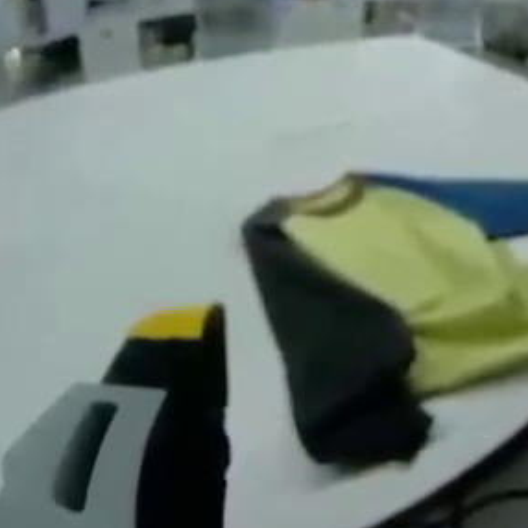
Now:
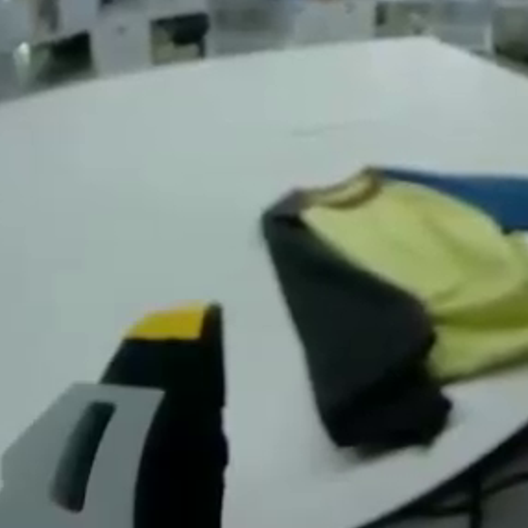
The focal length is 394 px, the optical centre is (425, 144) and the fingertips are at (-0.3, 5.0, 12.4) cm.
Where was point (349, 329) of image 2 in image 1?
[328, 342]
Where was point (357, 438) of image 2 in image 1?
[335, 455]
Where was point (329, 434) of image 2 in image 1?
[307, 450]
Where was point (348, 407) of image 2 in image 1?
[327, 421]
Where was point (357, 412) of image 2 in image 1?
[335, 428]
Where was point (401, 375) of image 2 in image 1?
[382, 388]
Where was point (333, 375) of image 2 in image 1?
[311, 389]
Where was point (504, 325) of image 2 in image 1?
[488, 337]
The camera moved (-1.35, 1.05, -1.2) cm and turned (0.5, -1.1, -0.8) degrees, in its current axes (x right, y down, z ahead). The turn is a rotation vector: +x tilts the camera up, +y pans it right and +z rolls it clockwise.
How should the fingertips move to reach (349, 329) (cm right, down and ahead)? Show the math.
In image 1: (328, 342)
Lens distortion: too large to triangulate
Depth by eye: about 30.6 cm
Right of the camera: about -6.5 cm
Down from the camera: about 15.9 cm
From the fingertips = (right, down, depth) - fingertips = (-6.5, 15.9, 30.6) - (-0.3, 5.0, 12.4) = (-6.2, 10.9, 18.2) cm
Is that point where the fingertips would close? no
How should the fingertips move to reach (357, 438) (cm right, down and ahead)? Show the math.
In image 1: (335, 455)
Lens distortion: too large to triangulate
Depth by eye: about 21.6 cm
Right of the camera: about -4.8 cm
Down from the camera: about 20.7 cm
From the fingertips = (right, down, depth) - fingertips = (-4.8, 20.7, 21.6) - (-0.3, 5.0, 12.4) = (-4.5, 15.7, 9.2) cm
Is that point where the fingertips would close? no
